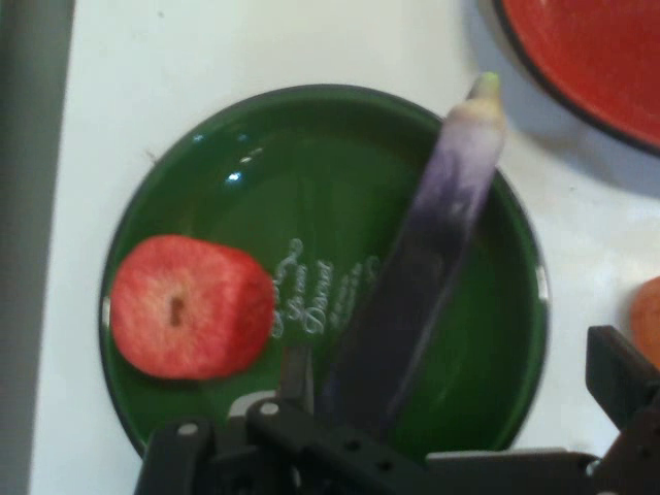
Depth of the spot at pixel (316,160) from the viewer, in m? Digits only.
0.336

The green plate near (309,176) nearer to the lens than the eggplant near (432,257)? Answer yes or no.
no

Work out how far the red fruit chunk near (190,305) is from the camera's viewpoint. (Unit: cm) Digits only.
27.6

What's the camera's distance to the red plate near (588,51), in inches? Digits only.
12.7

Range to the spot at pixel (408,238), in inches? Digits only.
10.7

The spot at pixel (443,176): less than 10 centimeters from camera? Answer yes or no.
no

